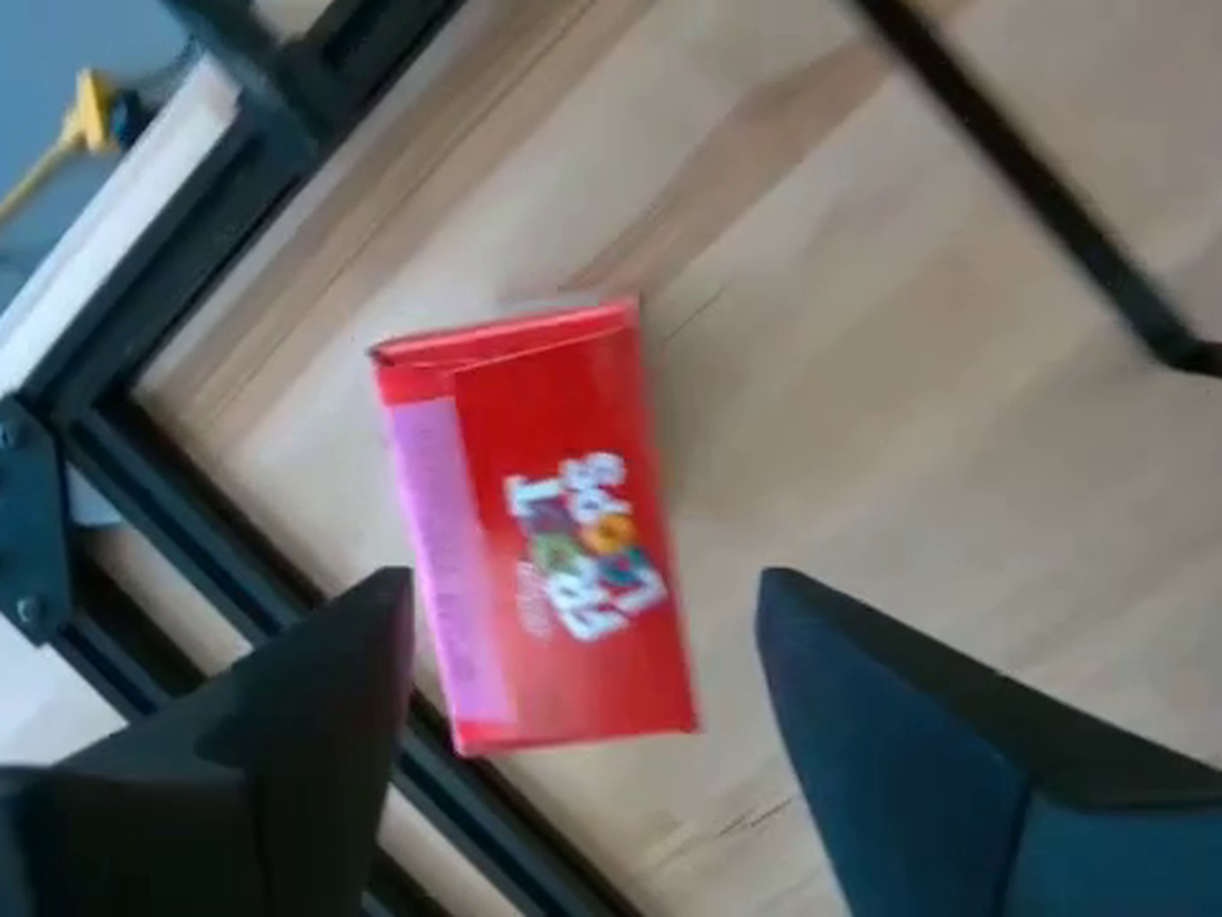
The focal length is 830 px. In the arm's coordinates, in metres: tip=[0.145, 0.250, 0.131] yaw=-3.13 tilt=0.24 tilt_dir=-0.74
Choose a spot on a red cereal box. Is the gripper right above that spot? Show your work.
Red cereal box: at (538, 520)
Spot straight below the gripper: (606, 580)
Error right in the image ≈ -0.010 m
Error up in the image ≈ 0.009 m
Image right, in the arm's axes = (cos(yaw), sin(yaw)) = (cos(-3.13), sin(-3.13)) = (-1.000, -0.012)
Image up, in the arm's axes = (-sin(yaw), cos(yaw)) = (0.012, -1.000)
Move = error right · image right + error up · image up = -0.010 · (-1.000, -0.012) + 0.009 · (0.012, -1.000) = (0.010, -0.009) m
Target = tip + move = (0.145, 0.250) + (0.010, -0.009) = (0.155, 0.241) m
Distance to move = √(0.010² + (-0.009)²) = 0.013 m
Lined up (within 0.02 m)? 0.013 < 0.02, so yes
